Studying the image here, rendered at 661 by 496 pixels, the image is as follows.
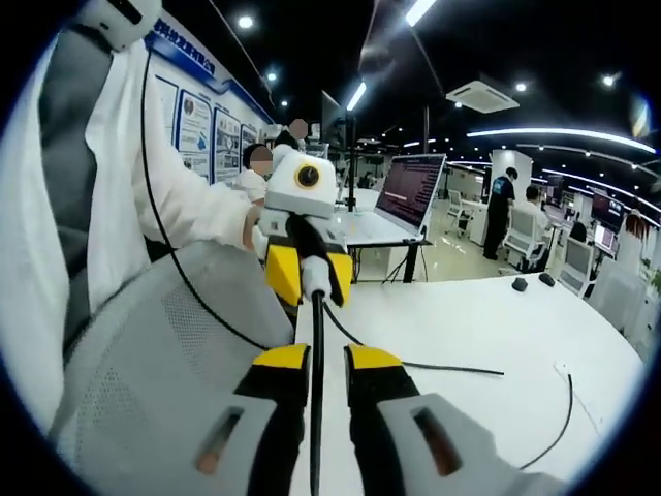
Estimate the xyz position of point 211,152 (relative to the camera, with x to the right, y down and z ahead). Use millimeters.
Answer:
(-1416, -1163, 2135)

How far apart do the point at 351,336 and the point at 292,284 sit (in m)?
0.313

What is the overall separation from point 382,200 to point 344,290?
28.26 inches

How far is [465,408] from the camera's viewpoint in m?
0.231

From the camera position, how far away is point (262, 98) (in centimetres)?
338.4

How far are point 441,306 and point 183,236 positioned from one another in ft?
1.978

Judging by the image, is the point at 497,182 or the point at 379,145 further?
the point at 379,145

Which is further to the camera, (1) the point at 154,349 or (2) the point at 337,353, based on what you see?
(2) the point at 337,353

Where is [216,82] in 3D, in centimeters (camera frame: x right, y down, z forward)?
(-137.9, -203.6, 178.2)

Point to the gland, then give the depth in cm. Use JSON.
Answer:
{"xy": [315, 280], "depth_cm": 15.6}

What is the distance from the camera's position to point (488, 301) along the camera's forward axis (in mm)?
530

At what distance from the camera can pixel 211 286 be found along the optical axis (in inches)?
10.44

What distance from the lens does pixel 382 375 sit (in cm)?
7.8

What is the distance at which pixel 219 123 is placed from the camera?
2184mm

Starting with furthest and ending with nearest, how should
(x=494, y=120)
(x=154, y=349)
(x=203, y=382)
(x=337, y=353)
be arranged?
(x=494, y=120), (x=337, y=353), (x=203, y=382), (x=154, y=349)

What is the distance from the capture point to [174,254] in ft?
0.695

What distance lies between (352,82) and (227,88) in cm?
218.2

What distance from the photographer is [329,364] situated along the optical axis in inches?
13.83

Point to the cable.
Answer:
(315, 350)
